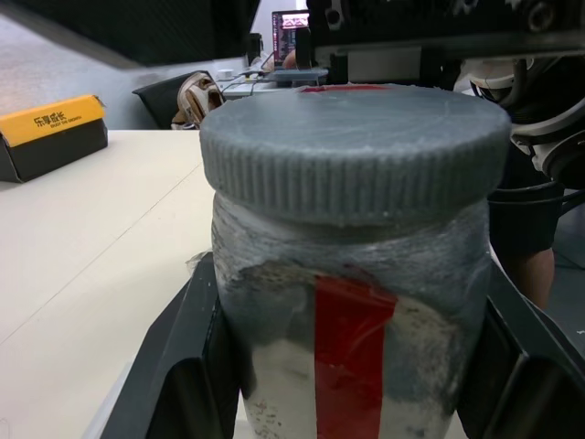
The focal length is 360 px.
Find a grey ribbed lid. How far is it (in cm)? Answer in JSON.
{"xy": [362, 169], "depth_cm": 5.0}
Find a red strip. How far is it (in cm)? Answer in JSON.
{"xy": [378, 87], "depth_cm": 8.0}
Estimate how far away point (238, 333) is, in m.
0.065
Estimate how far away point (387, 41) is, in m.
0.095
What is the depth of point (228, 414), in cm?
7.1
